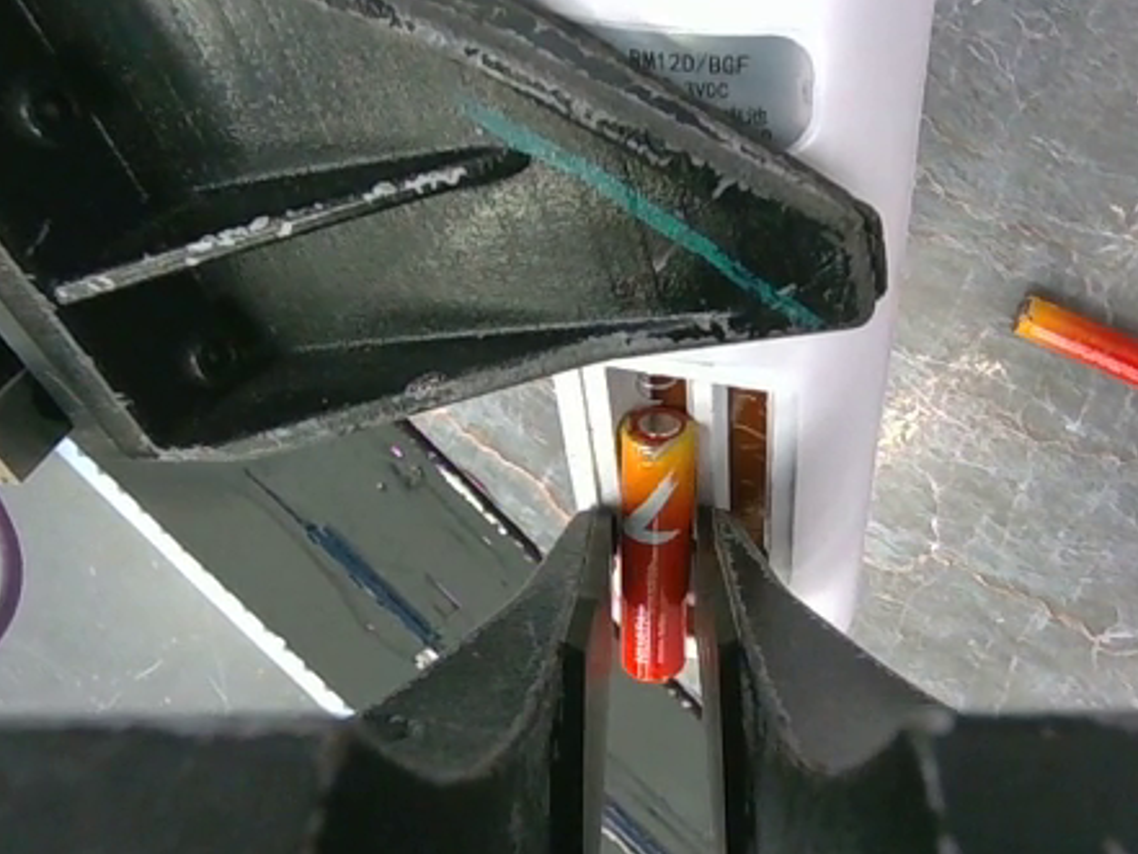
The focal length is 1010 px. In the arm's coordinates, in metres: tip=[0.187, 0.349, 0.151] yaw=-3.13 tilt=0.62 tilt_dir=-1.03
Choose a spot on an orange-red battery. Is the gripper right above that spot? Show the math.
Orange-red battery: at (654, 532)
Where the gripper would land: (648, 525)
Gap right in the picture ≈ 0.005 m
Gap up in the picture ≈ 0.005 m
Picture right, in the arm's axes = (cos(yaw), sin(yaw)) = (cos(-3.13), sin(-3.13)) = (-1.000, -0.012)
Picture up, in the arm's axes = (-sin(yaw), cos(yaw)) = (0.012, -1.000)
Move = gap right · picture right + gap up · picture up = 0.005 · (-1.000, -0.012) + 0.005 · (0.012, -1.000) = (-0.005, -0.005) m
New position = tip + move = (0.187, 0.349) + (-0.005, -0.005) = (0.182, 0.344) m
Distance to move = √((-0.005)² + (-0.005)²) = 0.007 m
Lined up (within 0.02 m)? 0.007 < 0.02, so yes
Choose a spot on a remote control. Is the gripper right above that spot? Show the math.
Remote control: at (876, 168)
Where the gripper would land: (648, 525)
Gap right in the picture ≈ 0.033 m
Gap up in the picture ≈ 0.056 m
Picture right, in the arm's axes = (cos(yaw), sin(yaw)) = (cos(-3.13), sin(-3.13)) = (-1.000, -0.012)
Picture up, in the arm's axes = (-sin(yaw), cos(yaw)) = (0.012, -1.000)
Move = gap right · picture right + gap up · picture up = 0.033 · (-1.000, -0.012) + 0.056 · (0.012, -1.000) = (-0.032, -0.056) m
New position = tip + move = (0.187, 0.349) + (-0.032, -0.056) = (0.155, 0.293) m
Distance to move = √((-0.032)² + (-0.056)²) = 0.064 m
Lined up (within 0.02 m)? 0.064 ≥ 0.02, so no
